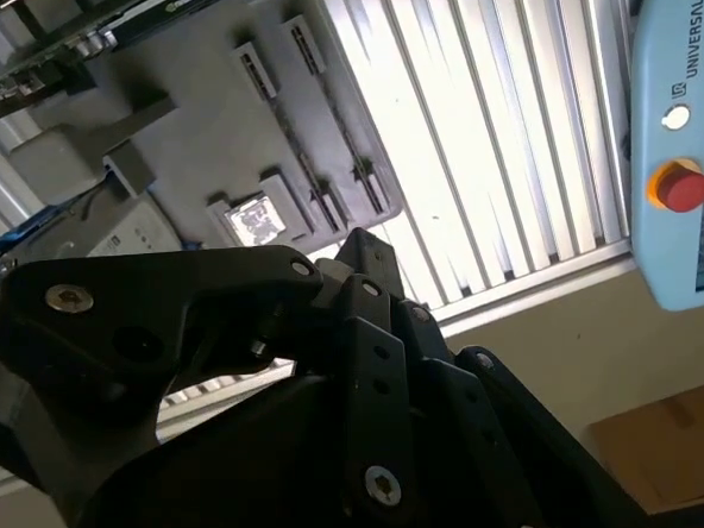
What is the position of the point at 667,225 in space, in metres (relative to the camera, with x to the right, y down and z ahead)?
(0.240, -0.029, 0.355)

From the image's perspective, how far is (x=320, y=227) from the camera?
0.376 meters

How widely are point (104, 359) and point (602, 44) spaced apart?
369mm

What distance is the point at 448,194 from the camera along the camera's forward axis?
37.5 centimetres

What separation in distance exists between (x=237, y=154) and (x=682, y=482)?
175.9cm

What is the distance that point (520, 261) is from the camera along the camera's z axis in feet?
1.333

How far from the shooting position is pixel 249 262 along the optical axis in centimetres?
10.3

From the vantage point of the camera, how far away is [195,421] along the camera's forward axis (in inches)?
19.32

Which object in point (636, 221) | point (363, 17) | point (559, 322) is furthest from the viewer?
point (559, 322)

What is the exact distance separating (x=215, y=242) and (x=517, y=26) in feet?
0.893

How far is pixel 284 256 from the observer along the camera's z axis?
11.2cm

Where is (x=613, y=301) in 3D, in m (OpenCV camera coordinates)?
(0.754, 0.109, 1.350)

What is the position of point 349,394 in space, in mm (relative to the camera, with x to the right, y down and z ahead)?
(0, 21, 77)

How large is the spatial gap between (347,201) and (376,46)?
0.365 feet

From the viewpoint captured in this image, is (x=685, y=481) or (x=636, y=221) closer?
(x=636, y=221)

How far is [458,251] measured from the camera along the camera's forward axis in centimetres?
40.1

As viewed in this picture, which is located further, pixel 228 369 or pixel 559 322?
pixel 559 322

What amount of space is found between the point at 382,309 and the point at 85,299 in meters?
0.064

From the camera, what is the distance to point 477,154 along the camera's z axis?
35.9cm

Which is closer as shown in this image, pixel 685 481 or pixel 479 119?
pixel 479 119

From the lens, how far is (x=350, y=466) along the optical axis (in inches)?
2.47

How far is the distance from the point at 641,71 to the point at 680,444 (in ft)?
5.523

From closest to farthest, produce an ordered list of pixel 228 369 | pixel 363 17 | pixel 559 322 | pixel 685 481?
1. pixel 228 369
2. pixel 363 17
3. pixel 559 322
4. pixel 685 481
